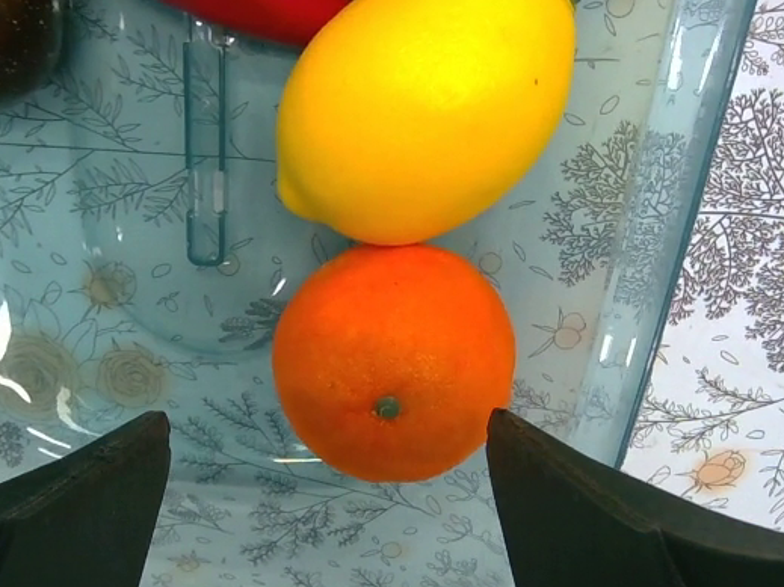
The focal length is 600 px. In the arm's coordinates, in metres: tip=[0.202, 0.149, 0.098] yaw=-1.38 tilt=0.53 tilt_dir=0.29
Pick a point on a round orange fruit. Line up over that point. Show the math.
Round orange fruit: pixel (395, 355)
Going straight down, the gripper lands at: (330, 405)
Offset right in the image ~ 0.017 m
Offset up in the image ~ 0.015 m
Image right, in the arm's axes = (cos(yaw), sin(yaw)) = (cos(-1.38), sin(-1.38)) = (0.190, -0.982)
Image up, in the arm's axes = (-sin(yaw), cos(yaw)) = (0.982, 0.190)
Move = offset right * image right + offset up * image up = 0.017 * (0.190, -0.982) + 0.015 * (0.982, 0.190) = (0.018, -0.014) m
New position = tip + move = (0.202, 0.149) + (0.018, -0.014) = (0.220, 0.135) m
Length of the move = sqrt(0.018**2 + (-0.014)**2) = 0.023 m
Lined up to begin with (within 0.02 m)? 0.023 >= 0.02, so no
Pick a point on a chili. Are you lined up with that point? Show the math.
Chili: pixel (283, 12)
Going straight down, the gripper lands at: (330, 405)
Offset right in the image ~ -0.016 m
Offset up in the image ~ 0.102 m
Image right, in the arm's axes = (cos(yaw), sin(yaw)) = (cos(-1.38), sin(-1.38)) = (0.190, -0.982)
Image up, in the arm's axes = (-sin(yaw), cos(yaw)) = (0.982, 0.190)
Move = offset right * image right + offset up * image up = -0.016 * (0.190, -0.982) + 0.102 * (0.982, 0.190) = (0.097, 0.035) m
New position = tip + move = (0.202, 0.149) + (0.097, 0.035) = (0.299, 0.184) m
Length of the move = sqrt(0.097**2 + 0.035**2) = 0.103 m
Lined up (within 0.02 m)? 0.103 >= 0.02, so no
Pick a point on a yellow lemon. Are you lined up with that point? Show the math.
Yellow lemon: pixel (425, 98)
Going straight down, the gripper lands at: (330, 405)
Offset right in the image ~ 0.022 m
Offset up in the image ~ 0.078 m
Image right, in the arm's axes = (cos(yaw), sin(yaw)) = (cos(-1.38), sin(-1.38)) = (0.190, -0.982)
Image up, in the arm's axes = (-sin(yaw), cos(yaw)) = (0.982, 0.190)
Move = offset right * image right + offset up * image up = 0.022 * (0.190, -0.982) + 0.078 * (0.982, 0.190) = (0.081, -0.007) m
New position = tip + move = (0.202, 0.149) + (0.081, -0.007) = (0.283, 0.142) m
Length of the move = sqrt(0.081**2 + (-0.007)**2) = 0.081 m
Lined up (within 0.02 m)? 0.081 >= 0.02, so no
